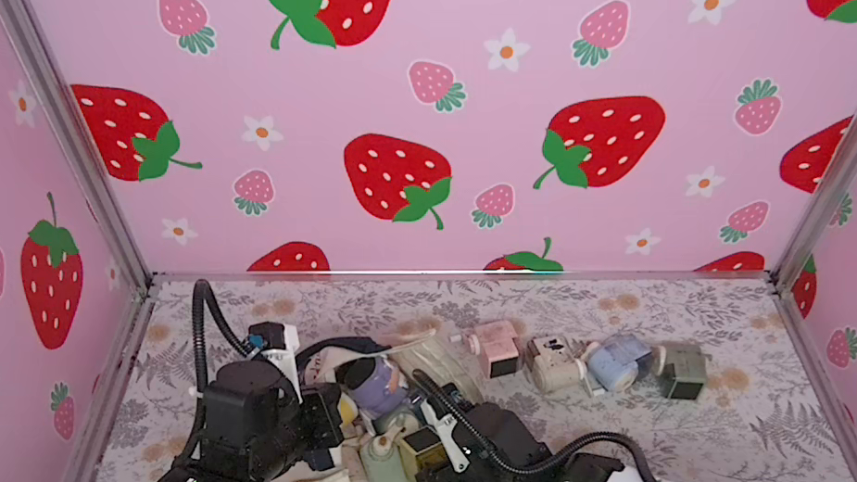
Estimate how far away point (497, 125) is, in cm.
104.7
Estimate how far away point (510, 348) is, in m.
1.071
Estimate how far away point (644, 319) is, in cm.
117.7
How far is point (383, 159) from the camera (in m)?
1.092
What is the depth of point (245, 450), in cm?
60.1
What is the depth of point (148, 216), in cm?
116.7
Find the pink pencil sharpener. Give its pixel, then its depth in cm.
(497, 338), 107.6 cm
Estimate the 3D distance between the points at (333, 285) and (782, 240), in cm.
81.9
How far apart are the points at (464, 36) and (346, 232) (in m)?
0.390
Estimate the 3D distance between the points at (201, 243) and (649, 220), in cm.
80.2
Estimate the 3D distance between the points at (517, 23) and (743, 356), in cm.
64.5
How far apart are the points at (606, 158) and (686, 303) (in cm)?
31.0
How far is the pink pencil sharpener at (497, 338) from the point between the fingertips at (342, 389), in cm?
34.3
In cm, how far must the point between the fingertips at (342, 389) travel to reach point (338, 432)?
10.8
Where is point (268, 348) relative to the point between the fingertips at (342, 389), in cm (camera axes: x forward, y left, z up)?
-11.2, 6.3, 5.0
